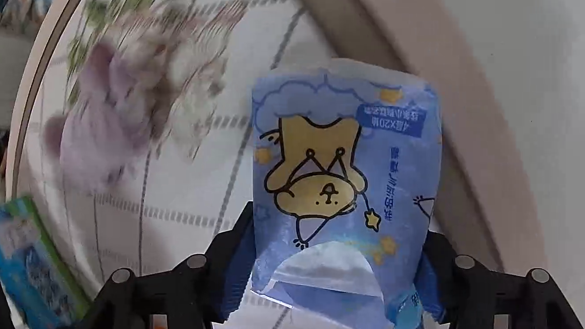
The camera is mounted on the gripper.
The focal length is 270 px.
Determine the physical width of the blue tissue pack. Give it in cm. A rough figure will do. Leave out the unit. 6
